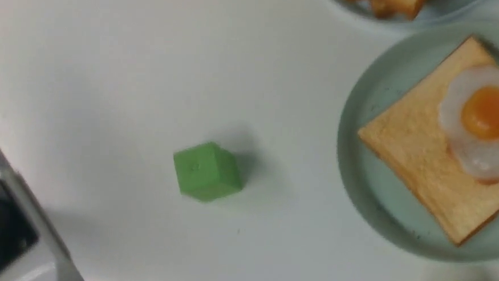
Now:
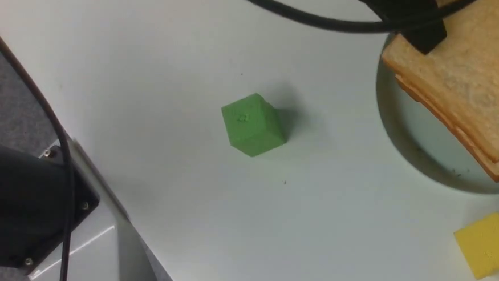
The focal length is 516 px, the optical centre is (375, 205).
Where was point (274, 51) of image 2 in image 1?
[234, 92]
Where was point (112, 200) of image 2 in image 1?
[54, 238]
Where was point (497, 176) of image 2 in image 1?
[457, 242]
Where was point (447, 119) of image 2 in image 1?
[409, 180]
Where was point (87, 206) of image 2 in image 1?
[25, 244]
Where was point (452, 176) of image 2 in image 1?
[412, 238]
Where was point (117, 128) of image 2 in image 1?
[63, 161]
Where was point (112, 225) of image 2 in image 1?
[51, 265]
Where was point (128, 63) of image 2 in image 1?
[80, 92]
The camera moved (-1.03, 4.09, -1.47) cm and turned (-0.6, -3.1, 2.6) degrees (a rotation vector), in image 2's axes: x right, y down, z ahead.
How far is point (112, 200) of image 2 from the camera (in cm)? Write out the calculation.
Same point in image 1: (54, 238)
Lens distortion: small
Corrected for the turn = (54, 238) rotated by (0.6, 3.1, -2.6) degrees = (93, 245)
Shift in y = 245 - 200 = 45 px
Pixels from centre = 245 - 205 = 40 px
Depth = (focal length * move down - pixels from centre * move ahead) / shift = (516 * 4.09 - 40 * (-1.47)) / 45 = (2110.44 - (-58.8)) / 45 = 2169.24 / 45 = 48.2 cm
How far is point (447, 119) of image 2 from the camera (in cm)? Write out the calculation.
Same point in image 1: (409, 180)
Lens distortion: small
Corrected for the turn = (409, 180) rotated by (0.6, 3.1, -2.6) degrees = (436, 172)
Shift in y = 172 - 119 = 53 px
Pixels from centre = 172 - 205 = -33 px
Depth = (focal length * move down - pixels from centre * move ahead) / shift = (516 * 4.09 - (-33) * (-1.47)) / 53 = (2110.44 - 48.51) / 53 = 2061.93 / 53 = 38.9 cm
